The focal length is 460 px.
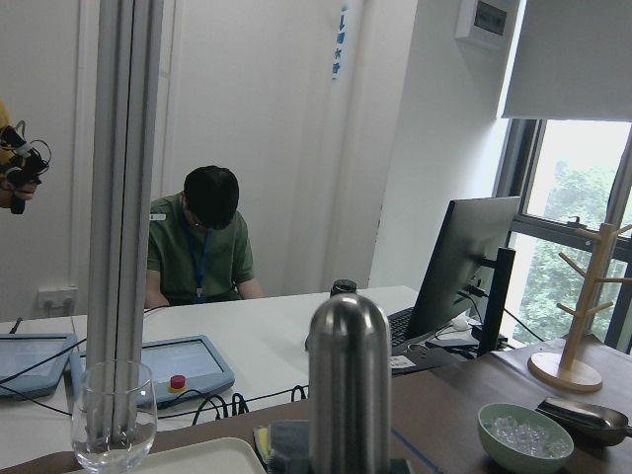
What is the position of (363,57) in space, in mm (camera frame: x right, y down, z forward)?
(253, -973, 2457)

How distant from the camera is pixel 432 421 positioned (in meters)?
0.770

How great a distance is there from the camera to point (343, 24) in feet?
8.195

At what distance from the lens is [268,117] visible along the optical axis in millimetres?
2678

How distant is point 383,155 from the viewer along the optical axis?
2.358 meters

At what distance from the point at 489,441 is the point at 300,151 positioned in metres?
2.373

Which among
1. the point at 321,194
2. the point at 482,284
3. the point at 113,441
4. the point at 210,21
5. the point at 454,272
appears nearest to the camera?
the point at 113,441

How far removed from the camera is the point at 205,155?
2544 mm

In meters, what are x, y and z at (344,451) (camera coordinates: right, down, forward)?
(0.007, 0.051, 0.111)

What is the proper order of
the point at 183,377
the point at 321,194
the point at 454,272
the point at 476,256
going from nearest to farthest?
the point at 183,377 → the point at 454,272 → the point at 476,256 → the point at 321,194

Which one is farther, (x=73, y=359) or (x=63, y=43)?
(x=63, y=43)

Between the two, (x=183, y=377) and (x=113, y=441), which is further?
(x=183, y=377)

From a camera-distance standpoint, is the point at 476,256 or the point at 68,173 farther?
the point at 68,173

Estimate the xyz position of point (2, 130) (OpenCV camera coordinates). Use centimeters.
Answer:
(-68.9, -23.9, 100.2)

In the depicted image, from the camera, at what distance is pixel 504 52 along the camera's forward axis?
8.484 ft

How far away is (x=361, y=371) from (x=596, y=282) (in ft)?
3.416

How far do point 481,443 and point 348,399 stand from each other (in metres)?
0.721

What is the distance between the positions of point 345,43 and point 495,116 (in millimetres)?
971

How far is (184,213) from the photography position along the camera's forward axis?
1.736m

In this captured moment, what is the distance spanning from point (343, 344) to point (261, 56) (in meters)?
2.685

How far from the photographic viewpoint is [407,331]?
1003 millimetres

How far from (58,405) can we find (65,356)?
0.135m

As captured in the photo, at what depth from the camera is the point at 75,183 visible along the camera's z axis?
2232 millimetres
